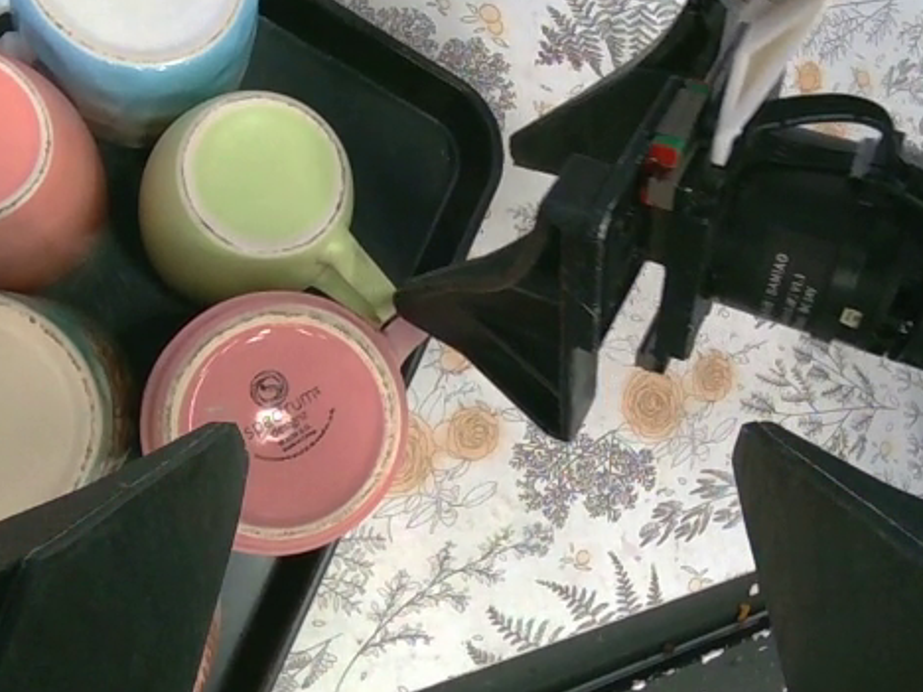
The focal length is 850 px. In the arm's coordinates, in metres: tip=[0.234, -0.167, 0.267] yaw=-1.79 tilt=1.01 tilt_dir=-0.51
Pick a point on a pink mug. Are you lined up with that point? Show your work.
Pink mug: at (279, 363)
Where the gripper would land, going straight down: (323, 409)
Gap right in the image ~ -0.014 m
Gap up in the image ~ 0.014 m
Image right, in the arm's axes = (cos(yaw), sin(yaw)) = (cos(-1.79), sin(-1.79)) = (-0.217, -0.976)
Image up, in the arm's axes = (-sin(yaw), cos(yaw)) = (0.976, -0.217)
Move = gap right * image right + gap up * image up = -0.014 * (-0.217, -0.976) + 0.014 * (0.976, -0.217) = (0.017, 0.011) m
New position = tip + move = (0.234, -0.167) + (0.017, 0.011) = (0.251, -0.156) m
Length of the move = sqrt(0.017**2 + 0.011**2) = 0.02025 m
Lined up (within 0.02 m)? 0.02025 >= 0.02, so no
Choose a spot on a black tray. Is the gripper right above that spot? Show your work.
Black tray: at (407, 115)
Where the gripper would land, going straight down: (323, 409)
Gap right in the image ~ 0.062 m
Gap up in the image ~ 0.140 m
Image right, in the arm's axes = (cos(yaw), sin(yaw)) = (cos(-1.79), sin(-1.79)) = (-0.217, -0.976)
Image up, in the arm's axes = (-sin(yaw), cos(yaw)) = (0.976, -0.217)
Move = gap right * image right + gap up * image up = 0.062 * (-0.217, -0.976) + 0.140 * (0.976, -0.217) = (0.123, -0.091) m
New position = tip + move = (0.234, -0.167) + (0.123, -0.091) = (0.357, -0.258) m
Length of the move = sqrt(0.123**2 + (-0.091)**2) = 0.153 m
Lined up (within 0.02 m)? 0.153 >= 0.02, so no
